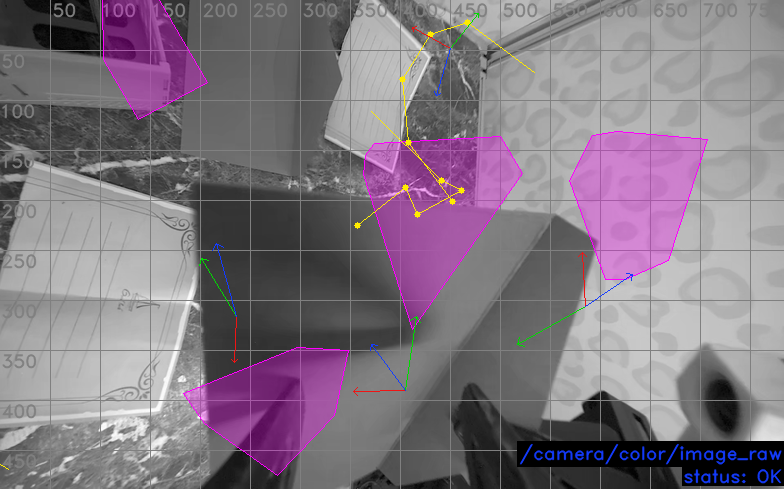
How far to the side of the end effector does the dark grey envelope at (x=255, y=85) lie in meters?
0.141 to the left

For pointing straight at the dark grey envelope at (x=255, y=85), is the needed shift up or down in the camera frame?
up

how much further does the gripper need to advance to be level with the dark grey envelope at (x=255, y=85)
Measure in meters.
0.284

